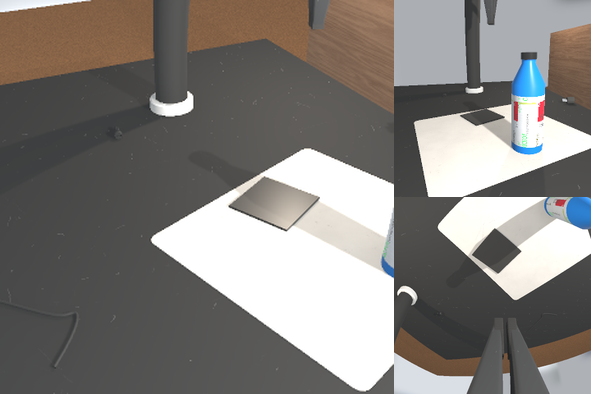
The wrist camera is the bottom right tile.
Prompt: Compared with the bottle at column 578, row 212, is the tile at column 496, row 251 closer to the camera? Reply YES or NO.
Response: NO

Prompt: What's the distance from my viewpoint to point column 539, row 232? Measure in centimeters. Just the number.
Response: 31.0

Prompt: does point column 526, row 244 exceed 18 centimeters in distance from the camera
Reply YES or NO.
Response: YES

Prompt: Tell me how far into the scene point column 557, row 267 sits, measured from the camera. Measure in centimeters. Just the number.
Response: 38.2

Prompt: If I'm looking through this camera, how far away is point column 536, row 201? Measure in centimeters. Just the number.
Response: 25.3

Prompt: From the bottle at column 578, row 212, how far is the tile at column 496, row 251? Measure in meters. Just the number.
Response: 0.240

